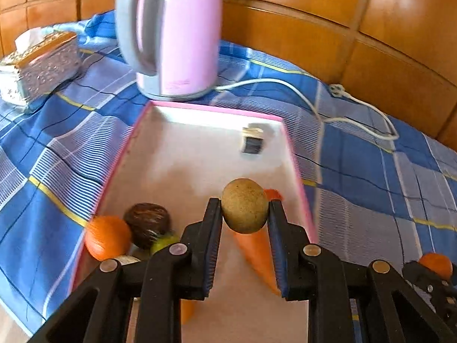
If the blue checked cloth at x=52, y=153 stays put, which way does the small tan round fruit at x=244, y=200 go to reach it, right or left?
left
Moving the small tan round fruit at x=244, y=200 so it sits at the blue checked cloth at x=52, y=153: farther from the camera, or closer to the camera?
farther
Does the small tan round fruit at x=244, y=200 span less than 0.06 m in width? Yes or no?
Yes.
